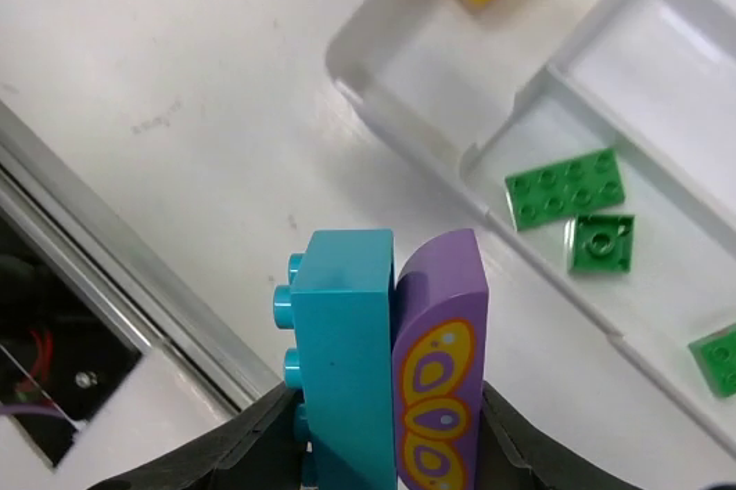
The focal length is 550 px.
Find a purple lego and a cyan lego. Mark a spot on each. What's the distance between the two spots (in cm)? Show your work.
Purple lego: at (441, 310), depth ≈ 10.4 cm
Cyan lego: at (333, 301), depth ≈ 10.4 cm
Gap across the image ≈ 2.1 cm
Depth gap = 10.4 − 10.4 = 0.0 cm
Straight-line distance = √(gap across the image² + depth gap²) = √(2.1² + 0.0²) = 2.1 cm
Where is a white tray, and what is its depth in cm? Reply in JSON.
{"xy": [721, 128], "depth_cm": 30.9}
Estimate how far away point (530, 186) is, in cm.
31.9
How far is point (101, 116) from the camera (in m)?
0.382
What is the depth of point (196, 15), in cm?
36.7
